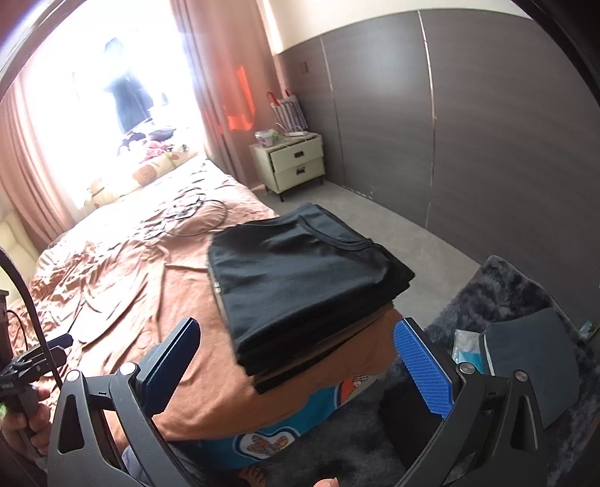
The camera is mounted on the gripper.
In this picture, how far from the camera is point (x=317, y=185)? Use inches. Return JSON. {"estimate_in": 75.9}
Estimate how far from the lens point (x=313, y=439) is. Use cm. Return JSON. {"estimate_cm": 53.4}
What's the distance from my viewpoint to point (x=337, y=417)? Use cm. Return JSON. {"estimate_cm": 58.2}
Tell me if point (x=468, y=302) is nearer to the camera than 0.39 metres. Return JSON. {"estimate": false}
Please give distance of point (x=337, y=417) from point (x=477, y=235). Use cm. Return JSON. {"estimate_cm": 121.8}
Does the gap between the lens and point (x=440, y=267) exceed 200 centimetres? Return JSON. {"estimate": false}
